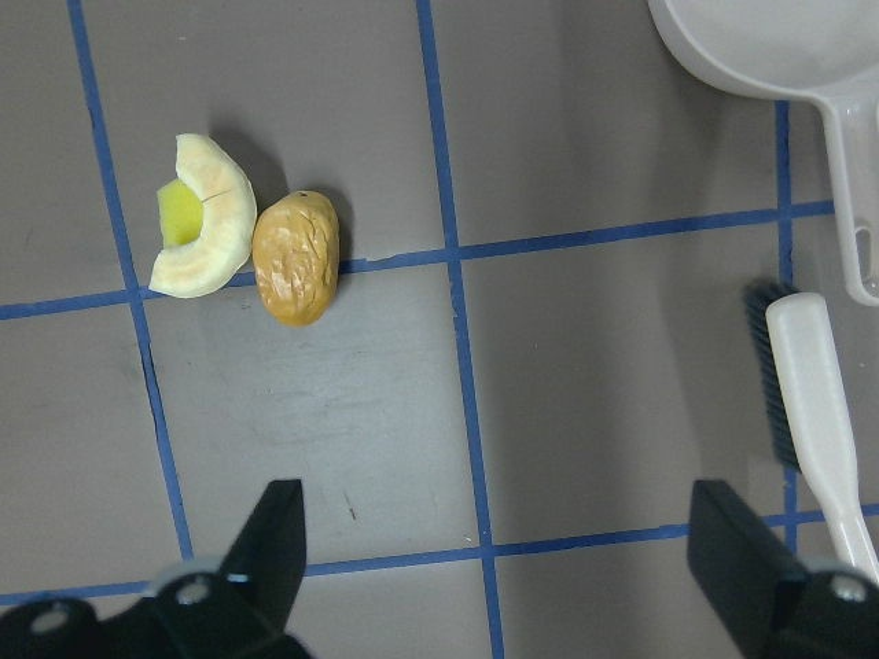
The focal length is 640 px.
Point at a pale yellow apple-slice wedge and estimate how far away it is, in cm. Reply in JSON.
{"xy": [197, 268], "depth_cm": 40.2}
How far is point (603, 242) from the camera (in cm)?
45.4
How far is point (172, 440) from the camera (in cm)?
47.8
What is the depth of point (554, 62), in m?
0.437
